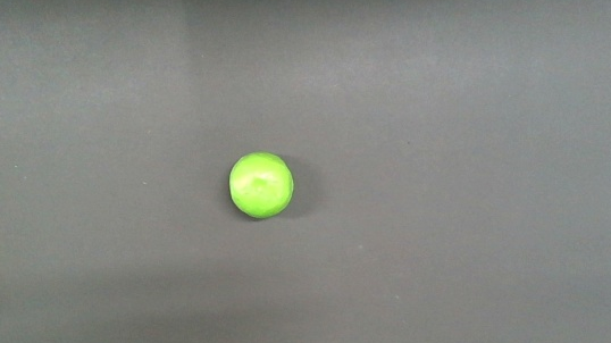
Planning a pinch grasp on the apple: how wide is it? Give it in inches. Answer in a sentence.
My estimate is 3.0 in.

